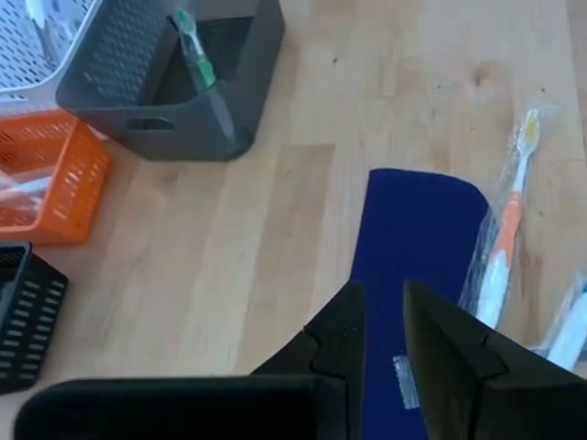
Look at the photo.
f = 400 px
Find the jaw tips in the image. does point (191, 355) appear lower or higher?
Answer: Lower.
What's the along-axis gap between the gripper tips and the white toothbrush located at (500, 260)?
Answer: 13.4 cm.
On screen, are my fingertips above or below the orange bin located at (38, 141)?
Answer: Below.
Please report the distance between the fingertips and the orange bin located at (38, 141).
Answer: 39.6 cm.
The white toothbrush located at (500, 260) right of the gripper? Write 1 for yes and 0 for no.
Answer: 1
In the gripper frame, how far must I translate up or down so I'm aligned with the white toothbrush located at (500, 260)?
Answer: 5.3 cm down.
